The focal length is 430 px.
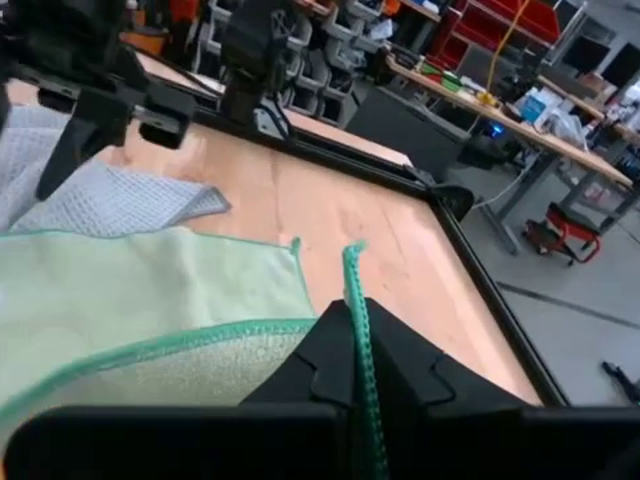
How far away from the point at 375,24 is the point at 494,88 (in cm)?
101.5

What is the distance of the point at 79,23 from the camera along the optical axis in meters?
0.253

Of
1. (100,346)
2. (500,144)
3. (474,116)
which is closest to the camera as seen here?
(100,346)

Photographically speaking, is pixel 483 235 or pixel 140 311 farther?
pixel 483 235

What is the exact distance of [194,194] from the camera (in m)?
0.479

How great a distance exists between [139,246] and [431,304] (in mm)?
344

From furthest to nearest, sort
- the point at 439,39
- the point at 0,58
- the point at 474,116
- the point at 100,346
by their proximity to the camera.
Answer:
1. the point at 439,39
2. the point at 474,116
3. the point at 100,346
4. the point at 0,58

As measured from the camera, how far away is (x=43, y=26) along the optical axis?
0.855 feet

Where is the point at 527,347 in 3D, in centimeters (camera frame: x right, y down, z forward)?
(25.0, 13.0, 52.6)

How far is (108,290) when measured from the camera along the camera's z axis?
0.336 metres

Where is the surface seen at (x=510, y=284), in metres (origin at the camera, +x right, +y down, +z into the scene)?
(1.160, 0.273, 2.665)

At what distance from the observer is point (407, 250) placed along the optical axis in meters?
0.613

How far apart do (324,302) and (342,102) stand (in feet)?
6.938

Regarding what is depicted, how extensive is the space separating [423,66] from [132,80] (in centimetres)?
236.5

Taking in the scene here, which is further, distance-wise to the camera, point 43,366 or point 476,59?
point 476,59

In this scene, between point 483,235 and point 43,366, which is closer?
point 43,366

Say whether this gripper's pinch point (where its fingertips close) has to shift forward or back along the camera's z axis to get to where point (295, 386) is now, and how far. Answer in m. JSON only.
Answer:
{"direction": "back", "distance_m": 0.046}

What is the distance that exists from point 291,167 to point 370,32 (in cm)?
183.1

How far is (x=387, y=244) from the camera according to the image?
601 millimetres

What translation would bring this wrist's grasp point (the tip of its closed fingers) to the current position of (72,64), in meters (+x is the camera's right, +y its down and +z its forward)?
(-0.167, -0.132, 0.162)

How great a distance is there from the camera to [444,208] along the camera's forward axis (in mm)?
744

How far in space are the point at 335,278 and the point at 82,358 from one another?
0.900 ft

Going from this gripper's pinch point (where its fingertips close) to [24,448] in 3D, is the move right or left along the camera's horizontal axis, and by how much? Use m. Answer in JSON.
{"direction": "left", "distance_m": 0.032}

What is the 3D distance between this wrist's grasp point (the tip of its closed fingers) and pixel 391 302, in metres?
0.405

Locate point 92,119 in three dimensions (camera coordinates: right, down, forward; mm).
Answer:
(-149, -79, 277)

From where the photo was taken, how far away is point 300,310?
425 millimetres

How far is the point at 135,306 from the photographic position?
34.0cm
